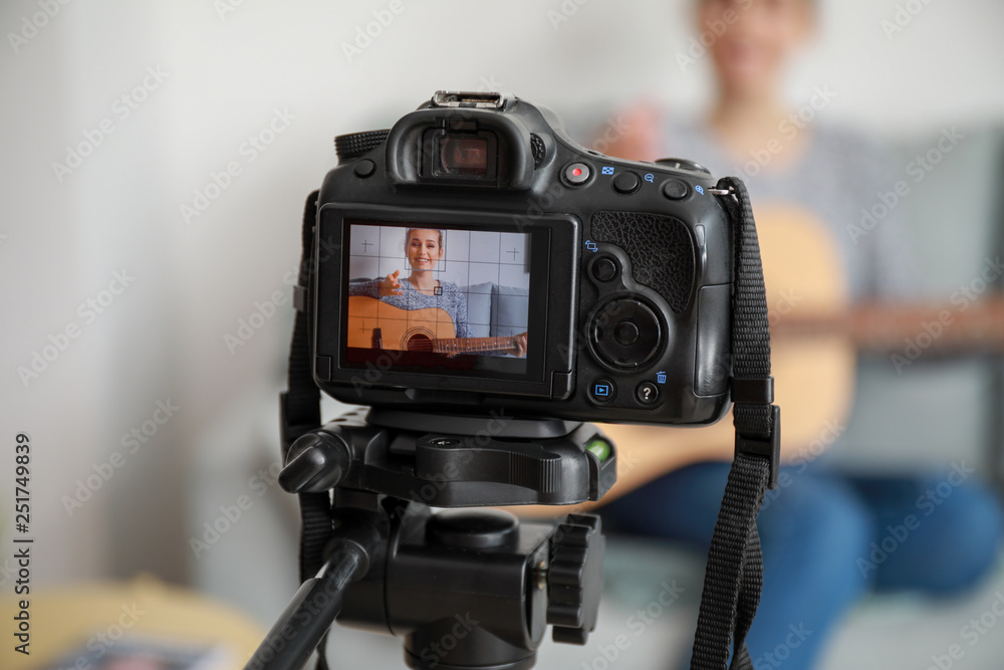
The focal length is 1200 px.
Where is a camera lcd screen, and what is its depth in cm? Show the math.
Pixel: (444, 298)
Edges: (343, 284), (544, 310)
Span in the image = √((544 - 343)² + (310 - 284)²) = 203 px
True span ≈ 6.8 cm
Depth = focal length × true span / span in the image = 1200 × 6.8 / 203 = 40.2 cm
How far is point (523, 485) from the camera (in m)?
0.391
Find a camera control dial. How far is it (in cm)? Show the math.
Pixel: (626, 332)
Edges: (591, 324), (663, 342)
Span in the image = √((663 - 591)² + (342 - 324)²) = 74 px
True span ≈ 2.4 cm
Depth = focal length × true span / span in the image = 1200 × 2.4 / 74 = 38.9 cm
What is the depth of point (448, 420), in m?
0.413
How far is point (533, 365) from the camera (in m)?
0.399
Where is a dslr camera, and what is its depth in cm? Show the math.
Pixel: (519, 272)
Edges: (317, 233), (730, 311)
Span in the image = √((730 - 317)² + (311 - 233)²) = 420 px
True span ≈ 14.1 cm
Depth = focal length × true span / span in the image = 1200 × 14.1 / 420 = 40.3 cm
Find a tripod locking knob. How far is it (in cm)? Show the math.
Pixel: (575, 578)
Edges: (569, 643), (581, 514)
Span in the image = √((581 - 569)² + (643 - 514)²) = 130 px
True span ≈ 4.4 cm
Depth = focal length × true span / span in the image = 1200 × 4.4 / 130 = 40.6 cm
